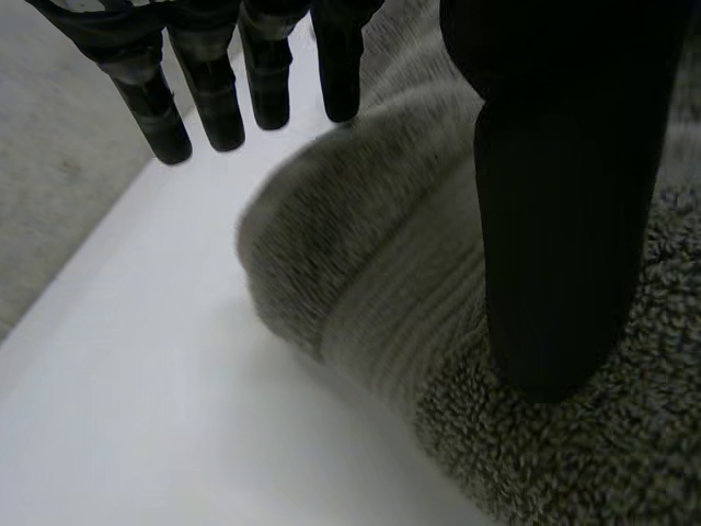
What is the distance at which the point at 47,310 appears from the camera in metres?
0.481

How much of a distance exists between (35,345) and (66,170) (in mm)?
256

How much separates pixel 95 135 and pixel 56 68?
94mm

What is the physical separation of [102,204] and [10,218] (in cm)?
11.0

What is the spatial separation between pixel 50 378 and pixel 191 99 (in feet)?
1.744

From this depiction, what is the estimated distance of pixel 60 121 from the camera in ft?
1.881

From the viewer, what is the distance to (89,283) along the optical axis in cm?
47.1

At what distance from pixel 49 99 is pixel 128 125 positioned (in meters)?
0.103

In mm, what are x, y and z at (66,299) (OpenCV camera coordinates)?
(-318, 37, 475)

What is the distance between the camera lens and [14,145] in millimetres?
528

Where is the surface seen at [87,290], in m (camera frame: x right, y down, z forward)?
(-0.285, 0.026, 0.460)

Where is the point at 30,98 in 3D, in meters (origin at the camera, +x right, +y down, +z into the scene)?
(-0.413, -0.217, 0.548)

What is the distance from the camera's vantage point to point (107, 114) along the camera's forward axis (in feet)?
2.045

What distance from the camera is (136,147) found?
651mm

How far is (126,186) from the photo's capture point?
0.631m

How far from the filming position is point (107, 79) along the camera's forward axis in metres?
0.630

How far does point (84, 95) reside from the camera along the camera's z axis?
0.602m
